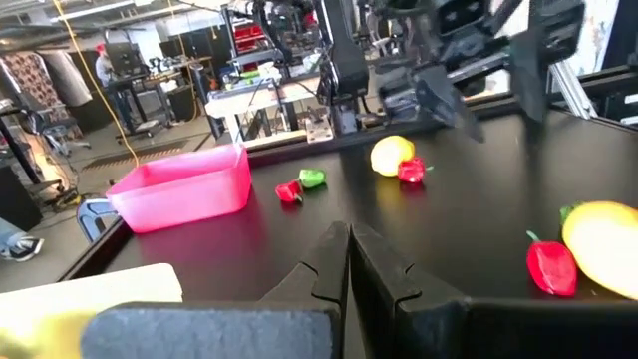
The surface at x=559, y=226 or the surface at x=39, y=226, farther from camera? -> the surface at x=39, y=226
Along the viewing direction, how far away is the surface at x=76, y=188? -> 347 cm
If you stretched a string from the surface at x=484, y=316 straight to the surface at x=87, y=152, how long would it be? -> 523 cm
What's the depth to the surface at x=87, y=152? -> 423 cm
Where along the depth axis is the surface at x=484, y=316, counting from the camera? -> 4 cm
